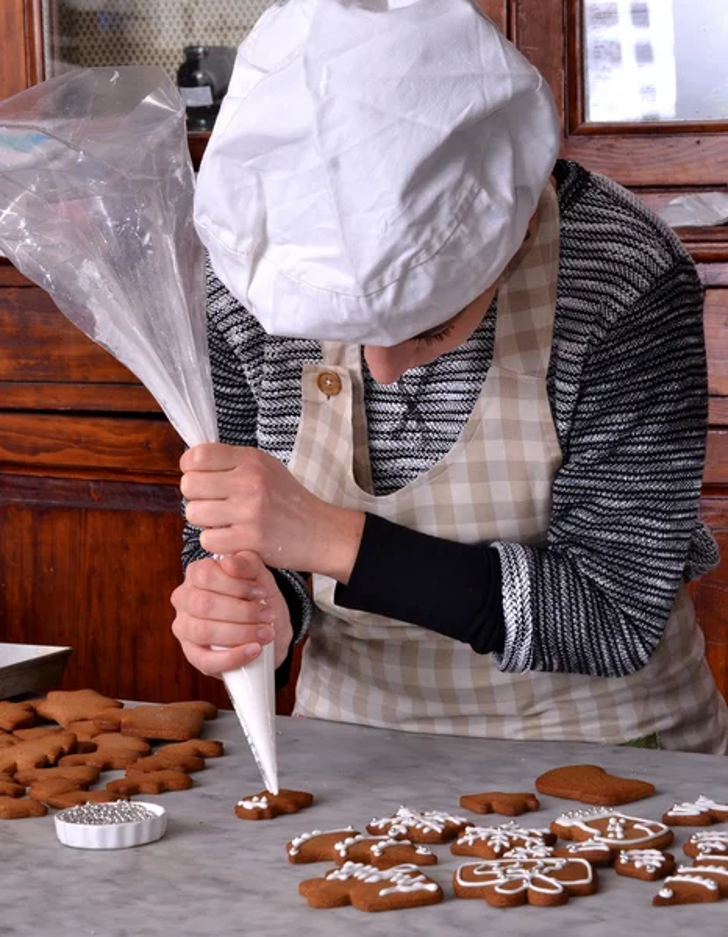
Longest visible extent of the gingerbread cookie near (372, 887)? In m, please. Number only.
0.10

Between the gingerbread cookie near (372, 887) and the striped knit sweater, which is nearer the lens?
gingerbread cookie

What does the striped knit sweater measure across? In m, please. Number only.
0.44

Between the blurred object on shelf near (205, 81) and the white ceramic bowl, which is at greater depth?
blurred object on shelf

